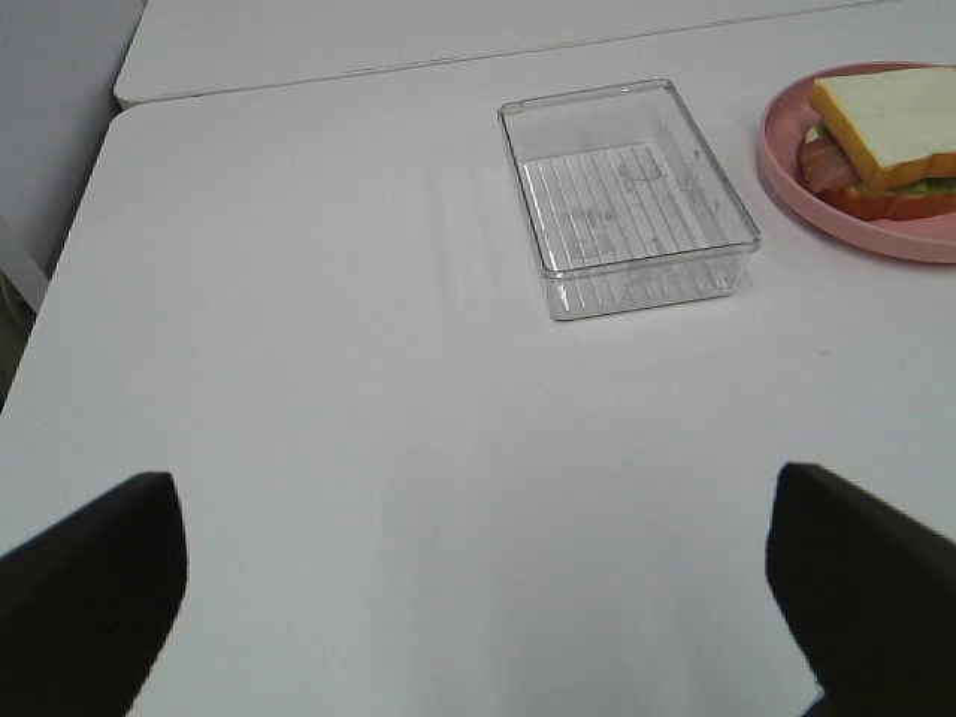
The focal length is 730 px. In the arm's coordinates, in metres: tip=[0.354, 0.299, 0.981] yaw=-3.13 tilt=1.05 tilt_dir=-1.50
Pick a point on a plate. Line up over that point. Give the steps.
Plate: at (917, 239)
Spot straight below the gripper: below the image
Offset right in the image: about 0.260 m
Offset up in the image: about 0.282 m
Image right, in the arm's axes = (cos(yaw), sin(yaw)) = (cos(-3.13), sin(-3.13)) = (-1.000, -0.012)
Image up, in the arm's axes = (-sin(yaw), cos(yaw)) = (0.012, -1.000)
Move = offset right * image right + offset up * image up = 0.260 * (-1.000, -0.012) + 0.282 * (0.012, -1.000) = (-0.257, -0.285) m
New position = tip + move = (0.354, 0.299) + (-0.257, -0.285) = (0.097, 0.014) m
Distance to move = sqrt((-0.257)^2 + (-0.285)^2) = 0.384 m
Lined up to begin with (within 0.02 m)? 0.384 >= 0.02, so no
